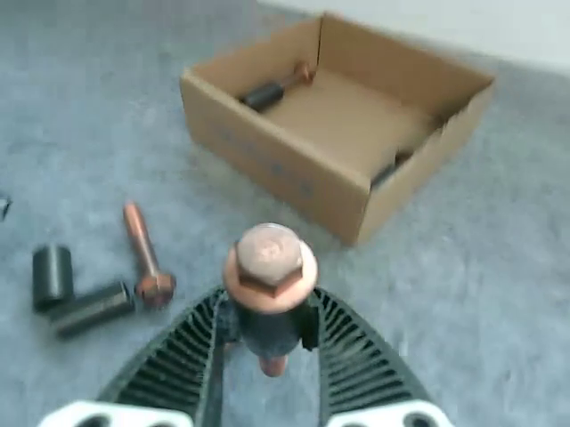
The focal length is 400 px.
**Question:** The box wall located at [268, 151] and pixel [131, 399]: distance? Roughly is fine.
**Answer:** Estimated: 17 cm.

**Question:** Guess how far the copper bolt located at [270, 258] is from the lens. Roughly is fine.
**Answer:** Somewhere near 9 cm.

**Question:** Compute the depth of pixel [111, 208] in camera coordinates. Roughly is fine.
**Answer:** Estimated at 25 cm.

